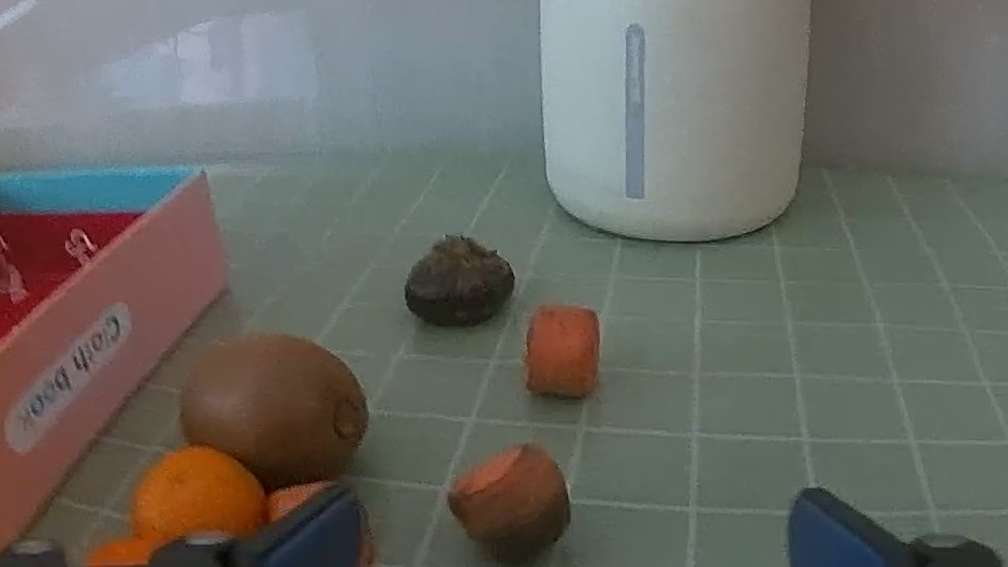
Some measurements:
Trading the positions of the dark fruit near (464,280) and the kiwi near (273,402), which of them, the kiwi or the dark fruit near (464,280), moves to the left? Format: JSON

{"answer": "the dark fruit"}

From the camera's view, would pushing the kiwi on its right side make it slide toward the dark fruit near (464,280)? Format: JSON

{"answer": "no"}

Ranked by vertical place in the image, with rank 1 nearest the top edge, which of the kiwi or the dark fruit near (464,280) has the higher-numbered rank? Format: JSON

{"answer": "the kiwi"}

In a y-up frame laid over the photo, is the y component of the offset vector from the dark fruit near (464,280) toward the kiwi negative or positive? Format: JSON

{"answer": "negative"}

